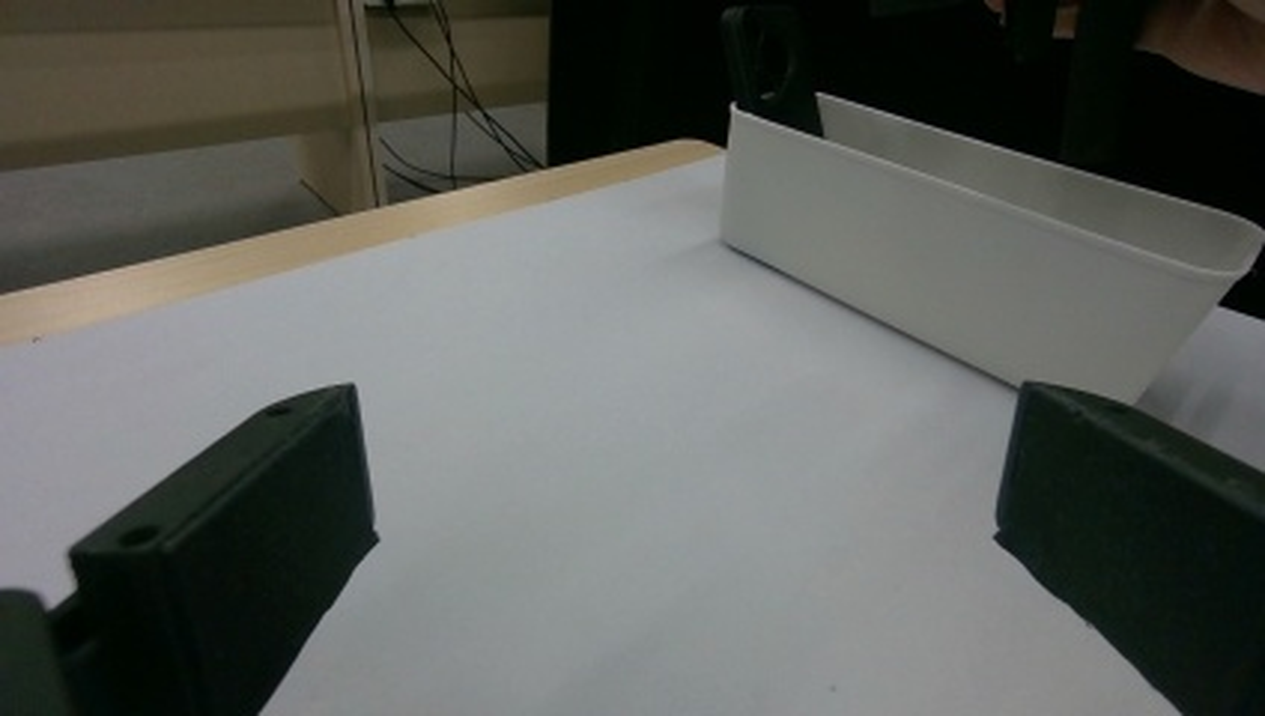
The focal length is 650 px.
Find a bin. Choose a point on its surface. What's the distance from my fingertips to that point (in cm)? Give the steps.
Where the fingertips would meet: at (688, 401), depth ≈ 11.4 cm
Bin: at (956, 255), depth ≈ 34.7 cm
Forward = object depth − fingertip depth = 34.7 − 11.4 = 23.3 cm
Right of the fingertips ≈ 16.4 cm
Down from the fingertips ≈ -6.3 cm
Total distance = √(forward² + right² + down²) = √(23.3² + 16.4² + (-6.3)²) = 29.2 cm
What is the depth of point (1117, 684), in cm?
22.5
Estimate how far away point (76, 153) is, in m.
1.264
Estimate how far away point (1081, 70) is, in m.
0.299
